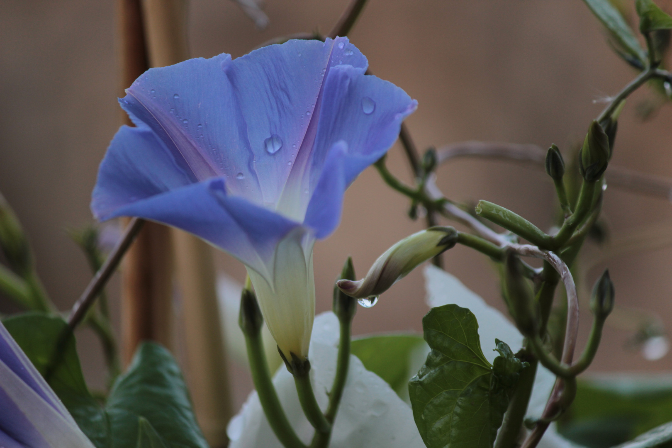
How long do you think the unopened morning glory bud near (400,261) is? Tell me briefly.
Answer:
I'd say 2.4 centimetres.
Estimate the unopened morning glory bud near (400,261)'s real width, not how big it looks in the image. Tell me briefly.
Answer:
Just about 0.6 centimetres.
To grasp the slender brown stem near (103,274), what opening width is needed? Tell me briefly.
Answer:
I'd put it at 0.3 centimetres.
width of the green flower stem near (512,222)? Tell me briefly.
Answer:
Somewhere near 0.4 centimetres.
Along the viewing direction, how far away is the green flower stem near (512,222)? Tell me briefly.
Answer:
It's about 17.8 centimetres away.
